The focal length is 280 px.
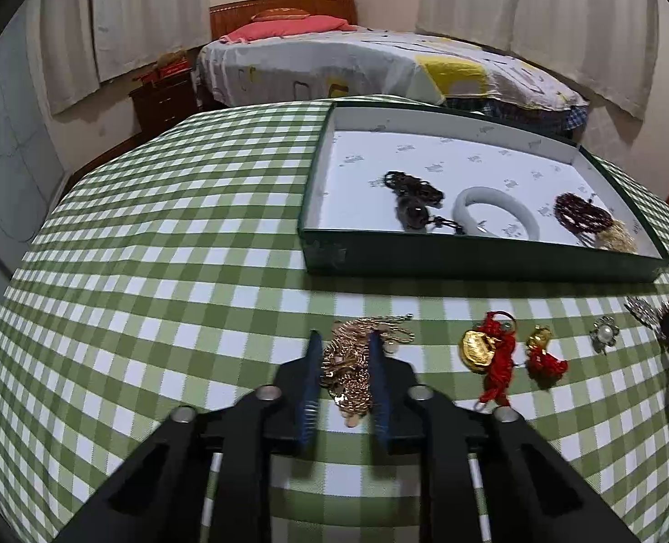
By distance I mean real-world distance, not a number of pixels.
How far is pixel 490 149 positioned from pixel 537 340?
0.235 m

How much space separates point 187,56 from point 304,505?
245.4 cm

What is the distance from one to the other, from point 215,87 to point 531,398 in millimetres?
1966

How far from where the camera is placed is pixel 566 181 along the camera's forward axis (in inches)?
9.06

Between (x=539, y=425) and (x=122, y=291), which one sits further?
(x=122, y=291)

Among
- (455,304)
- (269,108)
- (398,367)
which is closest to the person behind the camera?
(398,367)

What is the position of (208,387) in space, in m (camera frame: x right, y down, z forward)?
(-0.061, 0.055, 0.117)

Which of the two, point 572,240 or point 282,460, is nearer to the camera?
point 282,460

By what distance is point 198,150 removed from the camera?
28.2 centimetres

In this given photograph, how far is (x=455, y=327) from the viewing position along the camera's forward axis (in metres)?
0.133

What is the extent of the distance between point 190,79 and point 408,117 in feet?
6.335

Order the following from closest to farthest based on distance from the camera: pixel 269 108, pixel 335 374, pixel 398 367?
pixel 398 367
pixel 335 374
pixel 269 108

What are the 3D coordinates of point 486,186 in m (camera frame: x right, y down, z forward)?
(0.132, -0.075, 0.212)

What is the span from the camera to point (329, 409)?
0.363 feet

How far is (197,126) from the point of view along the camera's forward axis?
333 millimetres

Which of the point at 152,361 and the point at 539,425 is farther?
the point at 152,361

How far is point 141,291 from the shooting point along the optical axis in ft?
0.504

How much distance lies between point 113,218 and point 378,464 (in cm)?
29.7

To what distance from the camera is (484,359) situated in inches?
4.51

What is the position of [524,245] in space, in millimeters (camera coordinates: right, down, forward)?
(98, -14, 121)

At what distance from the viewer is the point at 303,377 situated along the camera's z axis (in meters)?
0.082

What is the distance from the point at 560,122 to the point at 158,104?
2.322 meters

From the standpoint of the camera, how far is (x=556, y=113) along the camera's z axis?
73.2 centimetres
